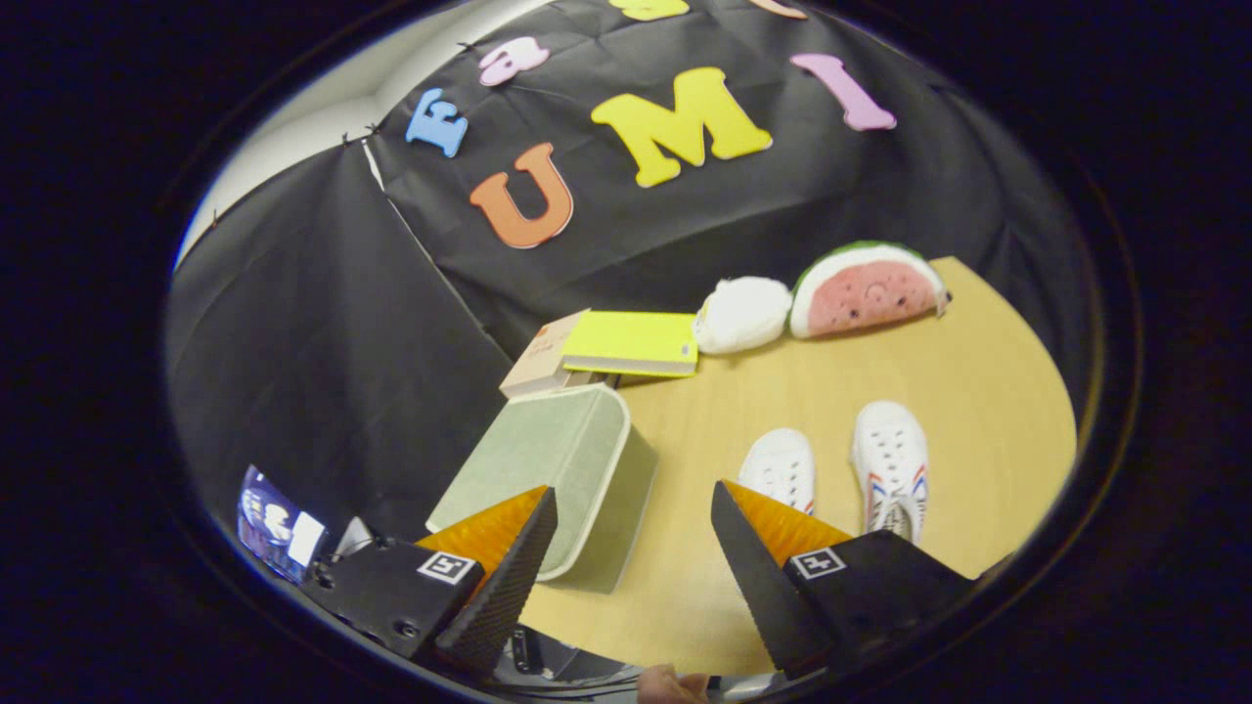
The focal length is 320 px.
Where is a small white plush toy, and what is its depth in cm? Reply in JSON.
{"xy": [740, 319], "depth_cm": 48.6}
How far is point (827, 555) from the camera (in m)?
0.063
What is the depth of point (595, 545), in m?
0.266
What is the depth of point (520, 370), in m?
0.594
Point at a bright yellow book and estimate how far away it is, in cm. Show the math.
Position in the image: (623, 343)
Opposite edges: (566, 341), (696, 345)
Size in the image = √((696 - 566)² + (345 - 341)²) = 130 px
Actual size ≈ 23.9 cm
Depth = focal length × actual size / size in the image = 320 × 23.9 / 130 = 58.8 cm
